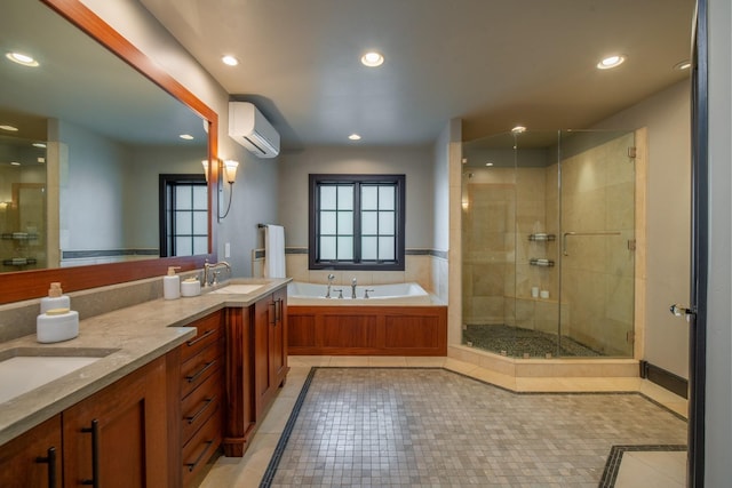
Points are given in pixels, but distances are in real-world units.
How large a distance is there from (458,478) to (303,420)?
1028mm

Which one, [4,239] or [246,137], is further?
[246,137]

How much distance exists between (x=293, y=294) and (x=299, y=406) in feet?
6.25

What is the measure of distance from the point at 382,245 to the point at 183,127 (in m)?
2.91

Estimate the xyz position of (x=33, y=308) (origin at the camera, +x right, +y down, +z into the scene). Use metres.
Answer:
(-1.21, 0.23, 1.12)

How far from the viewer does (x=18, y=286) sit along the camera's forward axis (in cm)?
110

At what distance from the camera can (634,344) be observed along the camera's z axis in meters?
2.78

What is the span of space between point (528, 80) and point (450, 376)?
2.55 metres

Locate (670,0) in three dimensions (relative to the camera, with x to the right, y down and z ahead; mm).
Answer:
(1565, -1251, 1573)

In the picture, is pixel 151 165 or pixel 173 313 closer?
pixel 173 313

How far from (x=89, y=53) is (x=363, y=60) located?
4.85ft

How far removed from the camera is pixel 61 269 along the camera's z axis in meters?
1.26

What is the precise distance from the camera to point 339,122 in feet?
10.8

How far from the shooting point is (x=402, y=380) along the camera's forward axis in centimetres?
268

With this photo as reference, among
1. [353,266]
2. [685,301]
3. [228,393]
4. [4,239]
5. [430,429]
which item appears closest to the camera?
[4,239]

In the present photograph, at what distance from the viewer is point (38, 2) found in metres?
1.16

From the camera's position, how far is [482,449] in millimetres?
1791

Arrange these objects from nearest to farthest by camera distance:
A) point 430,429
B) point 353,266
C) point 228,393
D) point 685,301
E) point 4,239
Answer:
point 4,239
point 228,393
point 430,429
point 685,301
point 353,266

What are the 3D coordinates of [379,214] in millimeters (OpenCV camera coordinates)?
(189, -427, 4395)

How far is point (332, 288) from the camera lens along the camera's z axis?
422cm

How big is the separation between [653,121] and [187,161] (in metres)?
3.73

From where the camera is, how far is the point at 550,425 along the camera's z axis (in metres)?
2.03

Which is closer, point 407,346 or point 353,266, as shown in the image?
point 407,346
